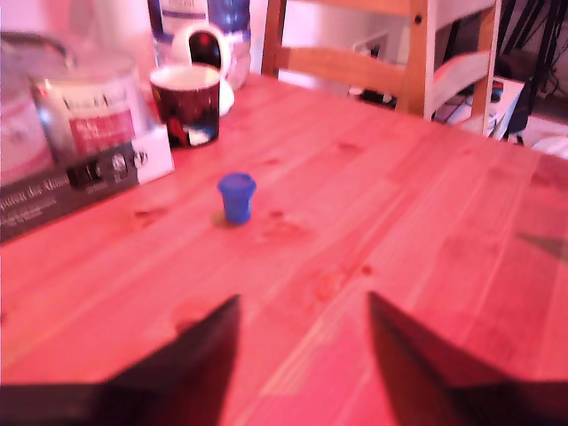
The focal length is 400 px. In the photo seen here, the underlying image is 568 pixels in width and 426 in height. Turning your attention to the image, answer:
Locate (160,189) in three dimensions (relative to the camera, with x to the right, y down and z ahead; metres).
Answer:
(-0.134, -0.028, 0.424)

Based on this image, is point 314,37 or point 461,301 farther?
point 314,37

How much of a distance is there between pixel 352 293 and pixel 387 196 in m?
0.152

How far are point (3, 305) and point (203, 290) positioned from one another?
143 mm

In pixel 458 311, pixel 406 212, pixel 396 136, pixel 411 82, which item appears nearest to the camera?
pixel 458 311

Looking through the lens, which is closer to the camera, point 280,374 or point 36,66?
point 280,374

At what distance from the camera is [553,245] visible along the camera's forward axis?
0.379 meters

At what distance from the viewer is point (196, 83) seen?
49.9 centimetres

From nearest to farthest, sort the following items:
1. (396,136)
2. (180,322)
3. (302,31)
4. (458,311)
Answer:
(180,322), (458,311), (396,136), (302,31)

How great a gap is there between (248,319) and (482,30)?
84.7 centimetres

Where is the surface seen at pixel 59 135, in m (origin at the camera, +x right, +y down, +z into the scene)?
(-0.203, -0.073, 0.360)

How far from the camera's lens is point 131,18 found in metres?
0.533

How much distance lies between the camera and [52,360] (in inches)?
10.22

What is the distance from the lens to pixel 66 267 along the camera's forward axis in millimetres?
327

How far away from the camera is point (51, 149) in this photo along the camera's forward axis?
36.0 cm

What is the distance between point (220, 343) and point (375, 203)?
339 mm

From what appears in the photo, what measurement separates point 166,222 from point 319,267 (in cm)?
15.2

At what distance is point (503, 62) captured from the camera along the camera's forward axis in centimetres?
242.2

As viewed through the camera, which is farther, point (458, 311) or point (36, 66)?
point (36, 66)

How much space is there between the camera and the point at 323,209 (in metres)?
0.409

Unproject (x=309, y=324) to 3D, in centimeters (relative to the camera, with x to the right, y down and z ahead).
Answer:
(1.6, 7.9, 29.2)

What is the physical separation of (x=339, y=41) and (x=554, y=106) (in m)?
2.315

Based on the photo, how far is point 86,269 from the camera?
1.072 ft
